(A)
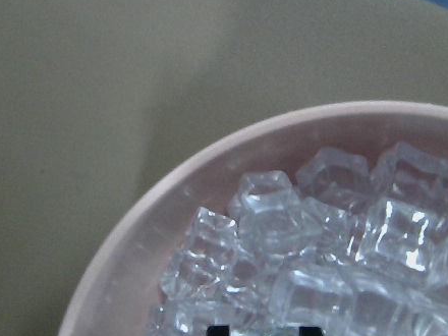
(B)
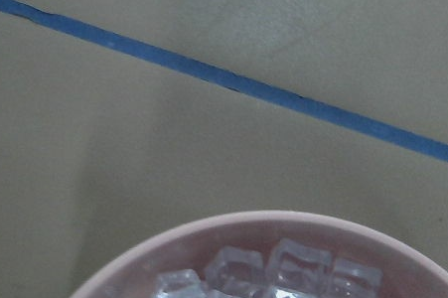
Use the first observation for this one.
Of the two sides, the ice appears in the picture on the right.
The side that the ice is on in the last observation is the right.
